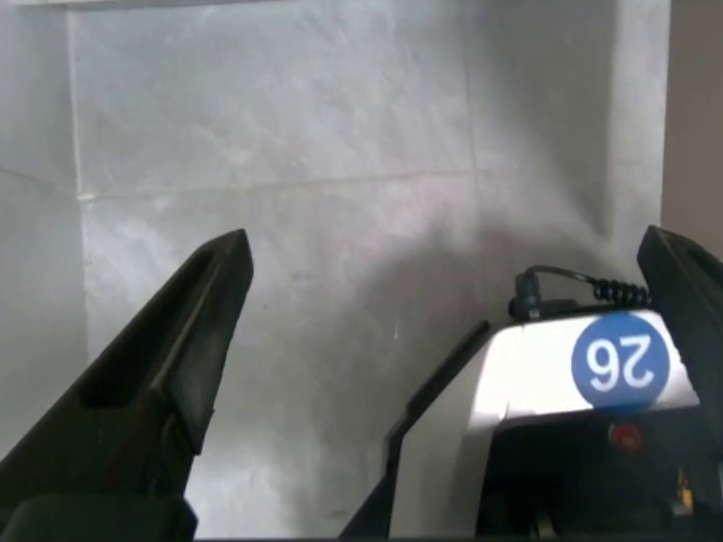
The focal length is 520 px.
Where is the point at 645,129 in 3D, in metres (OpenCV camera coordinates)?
(0.415, -0.207, 0.723)

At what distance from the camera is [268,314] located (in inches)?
28.96

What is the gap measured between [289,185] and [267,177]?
1.31 inches

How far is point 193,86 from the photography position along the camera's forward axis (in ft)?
2.46

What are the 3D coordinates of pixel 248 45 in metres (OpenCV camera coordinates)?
(-0.158, -0.317, 0.746)

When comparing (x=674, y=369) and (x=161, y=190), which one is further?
(x=161, y=190)

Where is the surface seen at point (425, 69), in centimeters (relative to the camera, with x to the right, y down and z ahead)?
(9.1, -28.7, 73.5)

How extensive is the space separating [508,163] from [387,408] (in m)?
0.39

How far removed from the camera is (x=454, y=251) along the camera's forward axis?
72.6 cm

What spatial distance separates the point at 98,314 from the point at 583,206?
27.47 inches

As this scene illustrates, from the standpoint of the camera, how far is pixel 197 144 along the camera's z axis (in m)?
0.75

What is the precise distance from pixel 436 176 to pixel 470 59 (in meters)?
0.18

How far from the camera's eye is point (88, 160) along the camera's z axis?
75.7cm

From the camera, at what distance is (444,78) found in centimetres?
73.4

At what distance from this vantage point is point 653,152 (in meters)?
0.72

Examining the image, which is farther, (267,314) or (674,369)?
(267,314)

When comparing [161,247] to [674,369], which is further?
[161,247]

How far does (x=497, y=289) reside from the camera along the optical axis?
0.72 m

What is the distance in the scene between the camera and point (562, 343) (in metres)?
0.47

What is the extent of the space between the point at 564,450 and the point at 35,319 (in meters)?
0.62

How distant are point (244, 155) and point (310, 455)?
42.9 centimetres
